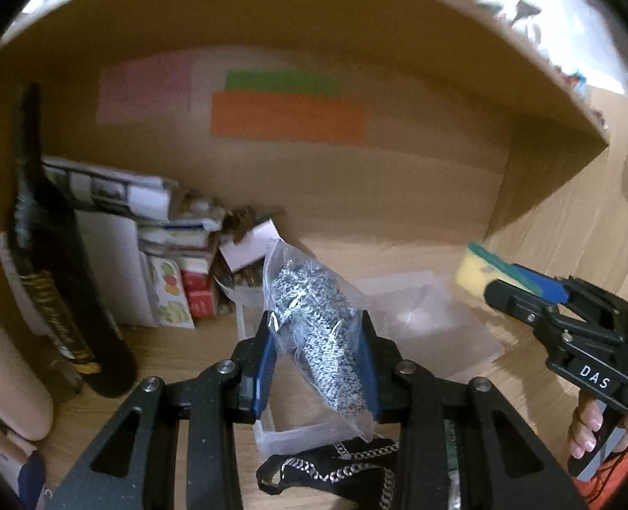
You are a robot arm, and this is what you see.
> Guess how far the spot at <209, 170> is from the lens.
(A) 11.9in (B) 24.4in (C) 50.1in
(A) 11.9in
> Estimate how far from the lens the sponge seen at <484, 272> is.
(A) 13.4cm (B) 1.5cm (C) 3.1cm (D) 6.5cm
(A) 13.4cm
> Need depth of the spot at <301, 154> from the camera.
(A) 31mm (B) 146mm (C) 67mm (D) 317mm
(D) 317mm
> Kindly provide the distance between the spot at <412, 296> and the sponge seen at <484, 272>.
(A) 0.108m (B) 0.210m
(B) 0.210m
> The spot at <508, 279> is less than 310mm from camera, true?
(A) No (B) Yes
(B) Yes
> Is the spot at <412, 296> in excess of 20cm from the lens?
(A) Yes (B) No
(A) Yes
